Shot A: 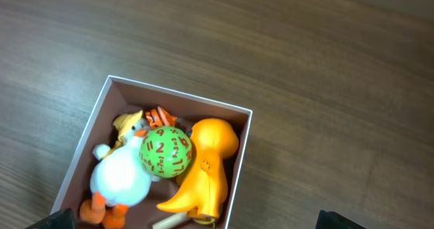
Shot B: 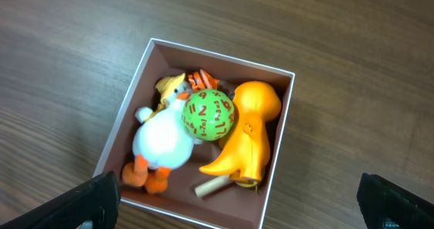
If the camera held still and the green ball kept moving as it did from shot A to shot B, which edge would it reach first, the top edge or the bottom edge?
The top edge.
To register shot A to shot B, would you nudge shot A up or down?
Up.
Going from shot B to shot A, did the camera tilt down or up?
Up.
